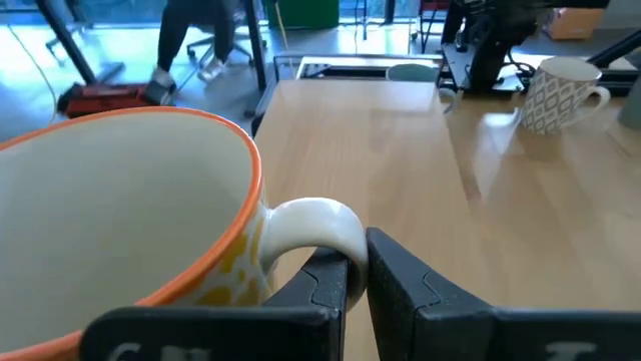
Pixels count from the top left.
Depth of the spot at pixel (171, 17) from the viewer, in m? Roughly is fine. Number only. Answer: 2.4
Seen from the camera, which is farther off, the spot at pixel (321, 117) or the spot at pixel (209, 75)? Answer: spot at pixel (209, 75)
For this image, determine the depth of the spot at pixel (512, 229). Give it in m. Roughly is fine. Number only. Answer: 0.4
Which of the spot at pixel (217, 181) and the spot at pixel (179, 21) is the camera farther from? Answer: spot at pixel (179, 21)
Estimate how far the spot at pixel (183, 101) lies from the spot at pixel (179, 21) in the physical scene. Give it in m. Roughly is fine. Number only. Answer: 0.6
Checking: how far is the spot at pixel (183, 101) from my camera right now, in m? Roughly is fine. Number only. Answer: 2.4
